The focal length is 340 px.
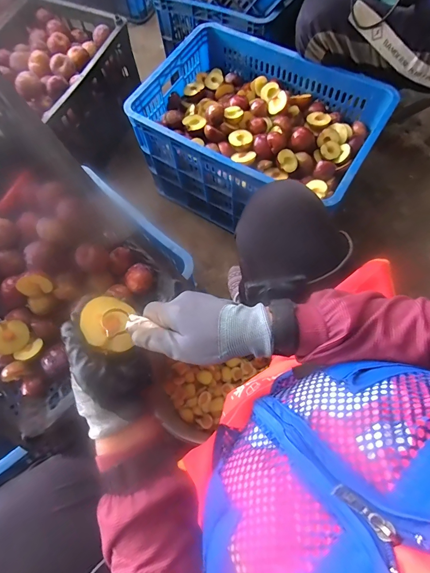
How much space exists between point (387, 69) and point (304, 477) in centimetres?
88.0

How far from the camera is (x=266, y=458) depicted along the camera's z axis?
0.272 meters

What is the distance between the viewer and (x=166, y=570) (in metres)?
0.295

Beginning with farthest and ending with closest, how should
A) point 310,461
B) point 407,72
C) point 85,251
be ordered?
point 407,72 → point 85,251 → point 310,461

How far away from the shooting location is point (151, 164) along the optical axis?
3.049 feet

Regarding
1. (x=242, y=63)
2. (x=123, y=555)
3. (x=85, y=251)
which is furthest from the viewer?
(x=242, y=63)

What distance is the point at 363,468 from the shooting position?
0.217 m

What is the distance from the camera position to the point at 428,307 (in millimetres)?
329

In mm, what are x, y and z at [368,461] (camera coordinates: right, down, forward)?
(98, 112, 219)

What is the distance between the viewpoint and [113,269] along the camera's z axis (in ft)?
2.115

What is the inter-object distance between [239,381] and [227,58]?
863 millimetres

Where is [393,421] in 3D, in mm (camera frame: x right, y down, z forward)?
(122, 92, 234)

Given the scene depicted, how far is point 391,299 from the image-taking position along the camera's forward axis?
13.60 inches

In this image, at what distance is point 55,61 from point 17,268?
62.0 cm

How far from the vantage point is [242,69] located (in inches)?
36.41

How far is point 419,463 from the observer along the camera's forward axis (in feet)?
0.663

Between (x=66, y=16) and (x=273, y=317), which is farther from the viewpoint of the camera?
(x=66, y=16)

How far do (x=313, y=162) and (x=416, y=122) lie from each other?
0.580 meters

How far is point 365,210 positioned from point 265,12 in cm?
58.7

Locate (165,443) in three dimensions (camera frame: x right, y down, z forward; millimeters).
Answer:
(-91, 291, 634)

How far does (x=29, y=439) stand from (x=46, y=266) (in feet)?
0.917

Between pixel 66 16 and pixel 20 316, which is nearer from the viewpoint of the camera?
pixel 20 316
